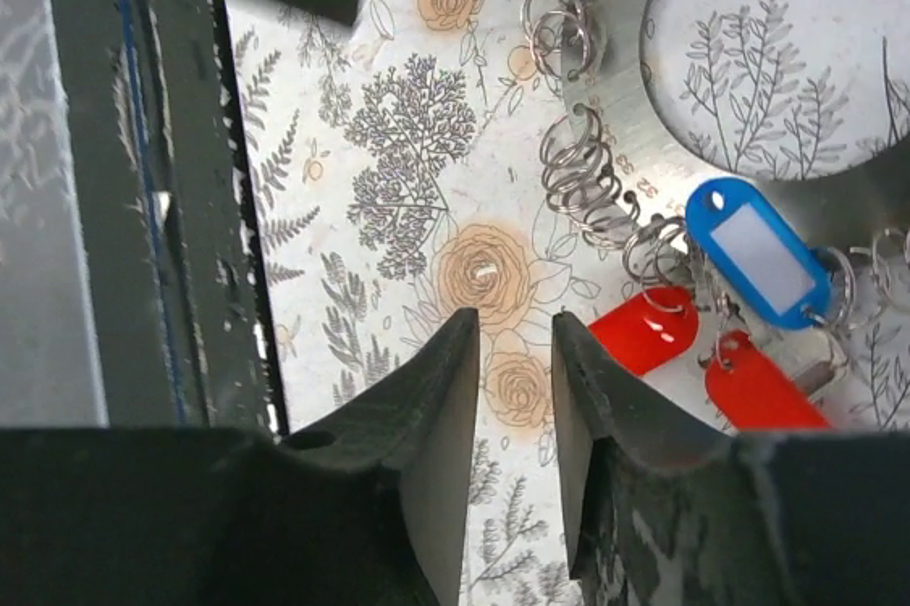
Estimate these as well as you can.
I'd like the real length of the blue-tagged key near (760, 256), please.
Approx. 0.048 metres
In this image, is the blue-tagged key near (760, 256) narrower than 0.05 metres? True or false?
True
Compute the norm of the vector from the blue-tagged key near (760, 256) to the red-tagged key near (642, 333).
Approx. 0.042 metres
